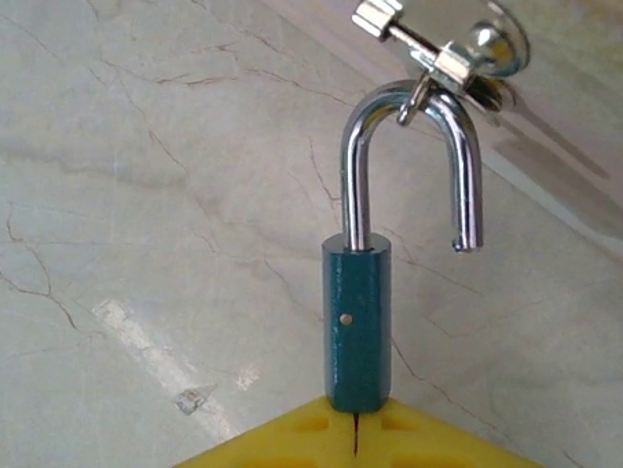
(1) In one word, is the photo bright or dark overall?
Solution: Bright
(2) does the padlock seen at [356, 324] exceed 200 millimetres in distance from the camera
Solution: no
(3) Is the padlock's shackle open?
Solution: Yes, it is open.
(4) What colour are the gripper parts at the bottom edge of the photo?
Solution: Yellow
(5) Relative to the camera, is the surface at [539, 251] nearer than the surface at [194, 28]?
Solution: yes
